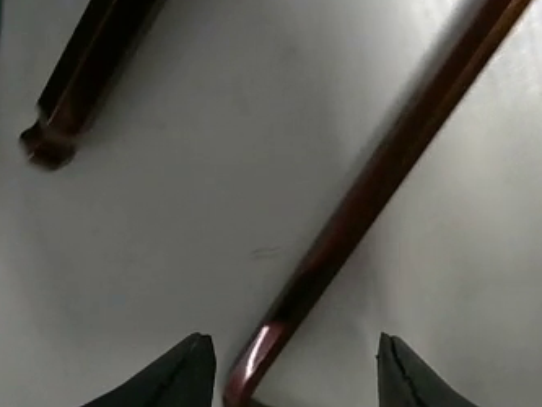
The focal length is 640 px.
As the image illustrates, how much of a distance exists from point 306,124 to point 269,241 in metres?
0.03

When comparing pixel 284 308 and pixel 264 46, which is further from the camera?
pixel 284 308

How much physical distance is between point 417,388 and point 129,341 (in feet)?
0.30

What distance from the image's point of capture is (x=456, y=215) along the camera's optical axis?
147 mm

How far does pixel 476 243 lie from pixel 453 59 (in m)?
0.05

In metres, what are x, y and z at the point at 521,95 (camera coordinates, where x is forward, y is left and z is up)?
(0.133, -0.052, 0.023)

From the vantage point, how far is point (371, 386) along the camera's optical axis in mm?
174

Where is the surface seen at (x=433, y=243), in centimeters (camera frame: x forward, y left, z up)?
(15.1, -3.9, -1.0)

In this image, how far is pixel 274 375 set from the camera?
6.83 inches

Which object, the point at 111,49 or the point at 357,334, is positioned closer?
the point at 111,49

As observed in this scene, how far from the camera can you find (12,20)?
0.13 meters

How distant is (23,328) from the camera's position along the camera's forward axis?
0.553 feet

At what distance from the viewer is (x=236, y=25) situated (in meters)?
0.13

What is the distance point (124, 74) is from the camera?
136 mm

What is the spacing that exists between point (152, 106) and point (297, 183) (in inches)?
1.37

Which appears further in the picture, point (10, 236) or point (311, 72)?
point (10, 236)

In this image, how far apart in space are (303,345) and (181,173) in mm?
57

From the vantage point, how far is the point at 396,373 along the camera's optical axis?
0.378 ft

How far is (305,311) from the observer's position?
0.16 metres

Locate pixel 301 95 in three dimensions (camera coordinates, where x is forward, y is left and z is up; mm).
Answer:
(135, -7, 22)

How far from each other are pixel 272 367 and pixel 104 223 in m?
0.06
